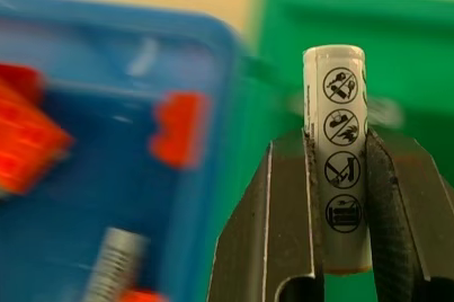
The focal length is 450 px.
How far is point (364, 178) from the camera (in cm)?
8.7
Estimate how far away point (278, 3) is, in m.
0.147
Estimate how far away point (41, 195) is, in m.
0.197
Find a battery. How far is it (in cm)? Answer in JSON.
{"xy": [336, 94], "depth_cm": 9.1}
